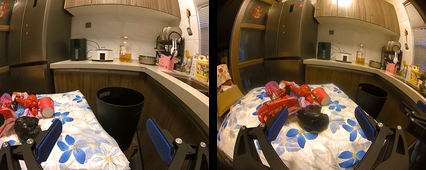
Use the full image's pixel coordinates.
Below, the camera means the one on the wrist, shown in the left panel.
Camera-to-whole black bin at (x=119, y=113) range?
36.7 centimetres.

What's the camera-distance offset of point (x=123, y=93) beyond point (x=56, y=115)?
17.5 centimetres.

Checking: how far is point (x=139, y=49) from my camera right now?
139.9 centimetres.

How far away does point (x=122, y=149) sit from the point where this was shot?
47.2 centimetres.

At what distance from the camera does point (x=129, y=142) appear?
47.0 centimetres.

